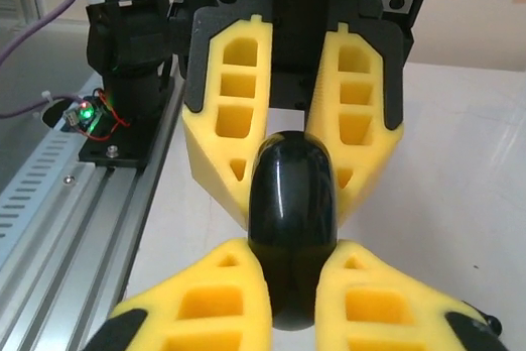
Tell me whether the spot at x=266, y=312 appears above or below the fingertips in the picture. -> Below.
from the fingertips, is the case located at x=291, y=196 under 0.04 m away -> Yes.
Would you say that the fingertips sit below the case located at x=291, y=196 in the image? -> Yes.
